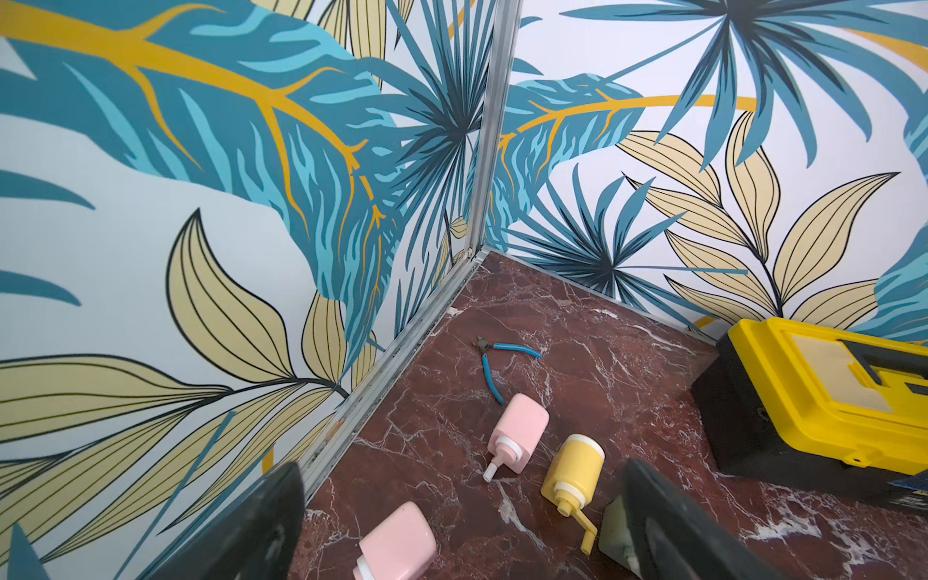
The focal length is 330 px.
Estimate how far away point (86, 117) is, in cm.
16.5
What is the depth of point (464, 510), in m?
0.414
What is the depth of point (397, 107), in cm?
38.3
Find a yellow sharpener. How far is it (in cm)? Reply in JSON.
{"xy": [572, 478], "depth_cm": 37.8}
